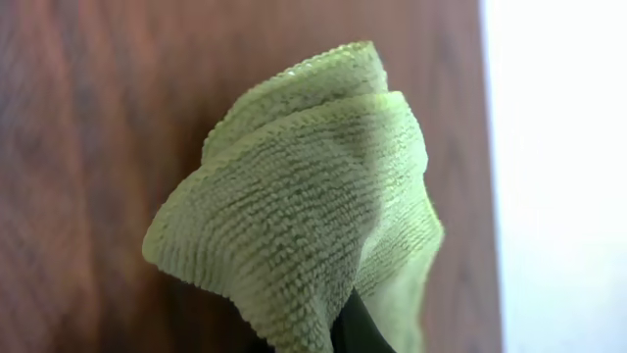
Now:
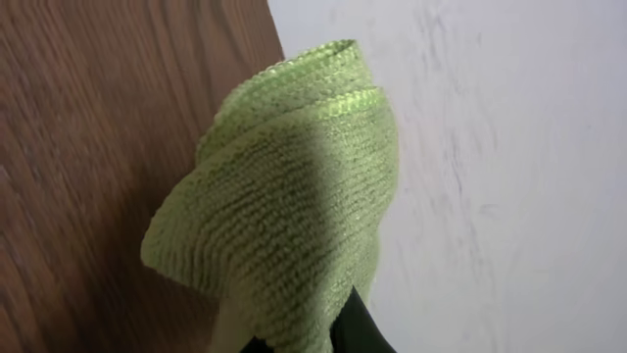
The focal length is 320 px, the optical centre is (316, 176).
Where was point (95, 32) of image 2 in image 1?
out of view
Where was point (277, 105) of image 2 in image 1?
moved
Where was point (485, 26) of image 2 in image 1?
out of view
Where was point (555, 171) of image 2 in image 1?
out of view
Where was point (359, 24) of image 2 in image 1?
out of view
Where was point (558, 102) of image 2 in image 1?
out of view
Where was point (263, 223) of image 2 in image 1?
moved
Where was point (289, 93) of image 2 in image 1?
moved
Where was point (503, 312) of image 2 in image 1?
out of view
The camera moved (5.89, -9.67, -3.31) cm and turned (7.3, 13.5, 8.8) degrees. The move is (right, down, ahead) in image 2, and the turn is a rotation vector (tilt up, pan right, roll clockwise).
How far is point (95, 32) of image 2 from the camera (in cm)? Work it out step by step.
In image 1: out of view, so can't triangulate
Depth: about 18.2 cm
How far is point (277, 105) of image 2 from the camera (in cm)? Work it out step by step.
In image 1: it moved, so can't triangulate
Depth: about 8.4 cm
